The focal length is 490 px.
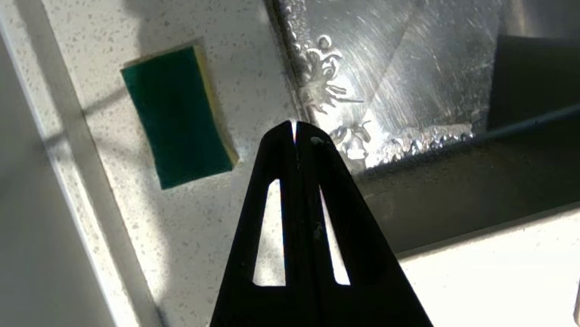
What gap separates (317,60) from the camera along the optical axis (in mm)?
527

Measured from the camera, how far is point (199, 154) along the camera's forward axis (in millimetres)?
362

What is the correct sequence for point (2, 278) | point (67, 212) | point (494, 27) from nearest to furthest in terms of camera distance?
point (2, 278) < point (67, 212) < point (494, 27)

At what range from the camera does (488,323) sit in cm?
41.2

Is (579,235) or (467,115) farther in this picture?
(467,115)

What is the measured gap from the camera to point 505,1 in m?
0.512

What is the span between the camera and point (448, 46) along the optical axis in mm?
523

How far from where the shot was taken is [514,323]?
413 mm

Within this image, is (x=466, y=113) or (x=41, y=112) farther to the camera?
(x=466, y=113)

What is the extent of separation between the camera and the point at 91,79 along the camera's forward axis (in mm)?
357

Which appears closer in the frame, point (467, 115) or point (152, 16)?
point (152, 16)

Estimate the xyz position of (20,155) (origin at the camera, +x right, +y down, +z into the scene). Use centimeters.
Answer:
(-16.8, -0.5, 29.3)

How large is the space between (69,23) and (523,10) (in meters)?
0.437

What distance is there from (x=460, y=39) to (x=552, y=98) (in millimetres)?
121

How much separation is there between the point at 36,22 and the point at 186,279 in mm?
223

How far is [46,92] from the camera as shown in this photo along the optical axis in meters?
0.317

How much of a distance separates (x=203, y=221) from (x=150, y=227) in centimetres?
4.2

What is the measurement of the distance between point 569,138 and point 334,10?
0.878 feet

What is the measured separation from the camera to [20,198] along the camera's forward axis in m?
0.285

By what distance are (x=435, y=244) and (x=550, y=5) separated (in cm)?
29.2

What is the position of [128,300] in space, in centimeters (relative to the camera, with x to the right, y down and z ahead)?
(-11.9, 9.9, 35.1)

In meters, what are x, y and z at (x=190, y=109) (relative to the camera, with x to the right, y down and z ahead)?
(-0.074, -0.040, 0.356)

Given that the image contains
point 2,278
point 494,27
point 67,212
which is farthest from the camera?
point 494,27
